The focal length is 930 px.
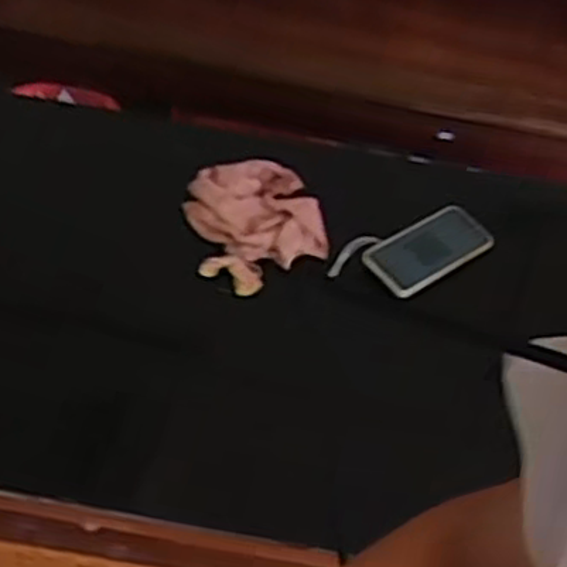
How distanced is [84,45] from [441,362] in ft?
2.927

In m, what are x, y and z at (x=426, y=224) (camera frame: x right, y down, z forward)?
(0.182, -0.076, 1.181)

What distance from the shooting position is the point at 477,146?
5.431ft

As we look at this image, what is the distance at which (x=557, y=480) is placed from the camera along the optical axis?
0.960 feet

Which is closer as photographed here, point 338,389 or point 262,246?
point 262,246

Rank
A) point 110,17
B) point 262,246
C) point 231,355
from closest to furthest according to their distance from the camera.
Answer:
point 262,246 → point 231,355 → point 110,17

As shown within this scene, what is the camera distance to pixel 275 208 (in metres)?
1.207

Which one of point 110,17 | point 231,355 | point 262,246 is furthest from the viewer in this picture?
point 110,17

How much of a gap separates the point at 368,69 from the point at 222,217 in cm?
61.0

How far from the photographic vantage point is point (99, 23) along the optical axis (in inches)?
63.97

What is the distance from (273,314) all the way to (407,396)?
0.245 m

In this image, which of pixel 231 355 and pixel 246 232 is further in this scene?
pixel 231 355

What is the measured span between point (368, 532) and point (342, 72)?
0.795 metres

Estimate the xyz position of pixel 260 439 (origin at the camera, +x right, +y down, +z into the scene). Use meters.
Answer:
(-0.034, 0.236, 1.404)

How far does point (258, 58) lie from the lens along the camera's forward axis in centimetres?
164.7

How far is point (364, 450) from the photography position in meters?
1.381

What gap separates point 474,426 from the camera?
134.5cm

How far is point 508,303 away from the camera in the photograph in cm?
130.4

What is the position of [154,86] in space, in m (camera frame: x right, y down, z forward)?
(-0.239, -0.366, 1.782)

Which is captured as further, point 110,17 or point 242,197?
point 110,17

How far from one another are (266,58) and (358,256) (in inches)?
23.64

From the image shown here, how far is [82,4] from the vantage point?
1645 millimetres

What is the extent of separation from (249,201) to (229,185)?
0.106 ft
